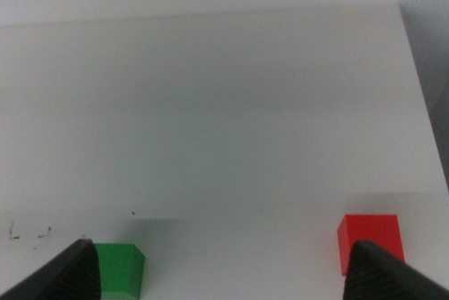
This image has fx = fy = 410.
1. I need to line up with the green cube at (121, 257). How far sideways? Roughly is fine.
0.09 m left
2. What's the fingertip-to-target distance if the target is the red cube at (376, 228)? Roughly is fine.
about 0.32 m
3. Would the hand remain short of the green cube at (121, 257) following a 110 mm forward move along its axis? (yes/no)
yes
